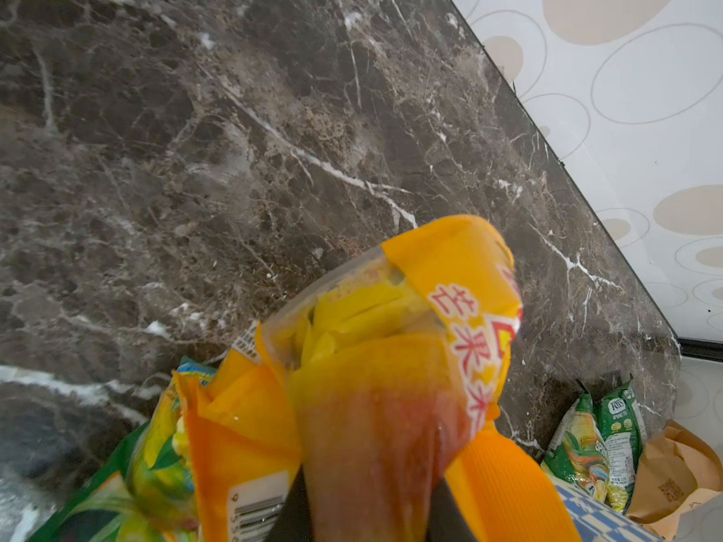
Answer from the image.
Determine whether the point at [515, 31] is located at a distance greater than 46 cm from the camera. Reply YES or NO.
NO.
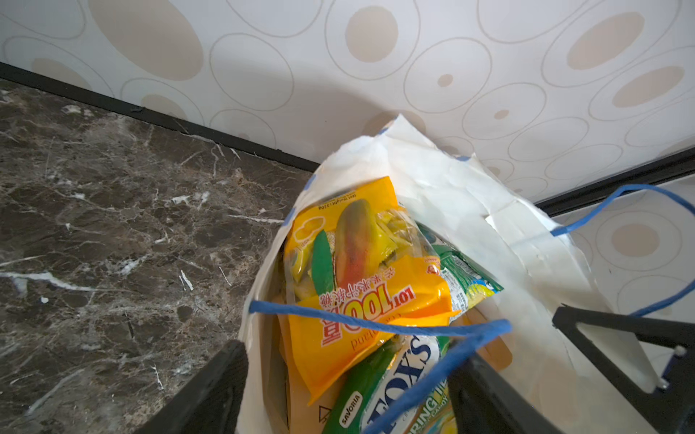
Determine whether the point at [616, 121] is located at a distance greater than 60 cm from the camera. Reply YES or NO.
NO.
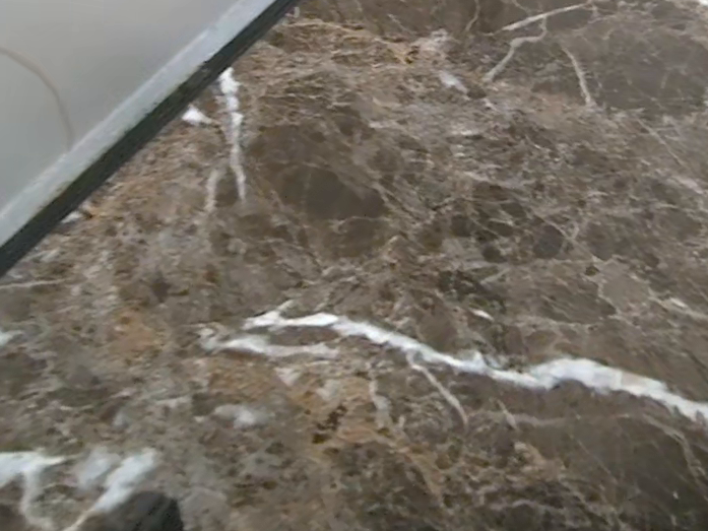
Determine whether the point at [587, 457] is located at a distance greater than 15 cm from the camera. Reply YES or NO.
YES.
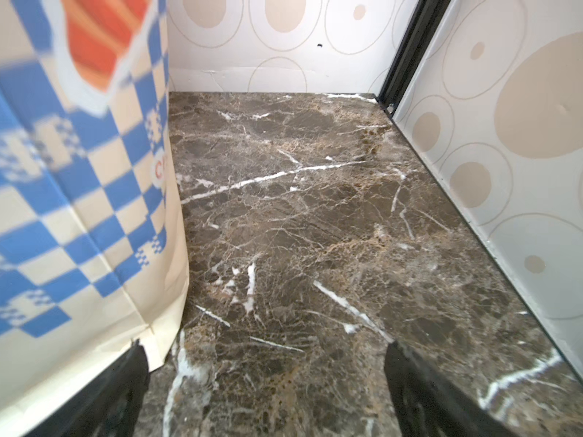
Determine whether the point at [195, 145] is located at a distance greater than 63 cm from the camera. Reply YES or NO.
NO.
